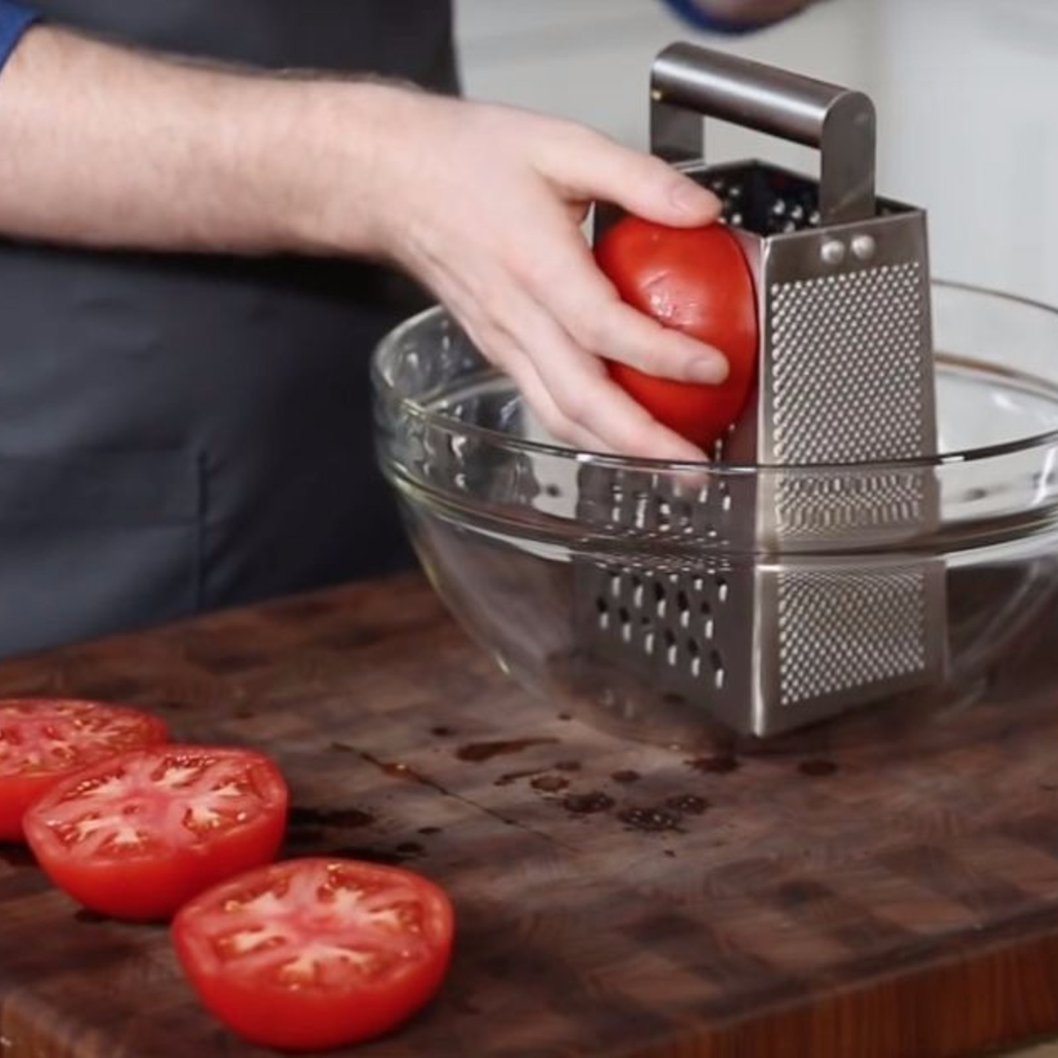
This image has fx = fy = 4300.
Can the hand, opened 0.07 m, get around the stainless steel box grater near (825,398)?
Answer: No
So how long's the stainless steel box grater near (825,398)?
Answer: Estimated 0.23 m.
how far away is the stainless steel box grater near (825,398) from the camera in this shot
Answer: Maybe 1.48 m.
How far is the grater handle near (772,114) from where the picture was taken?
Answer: The depth is 1.47 m.
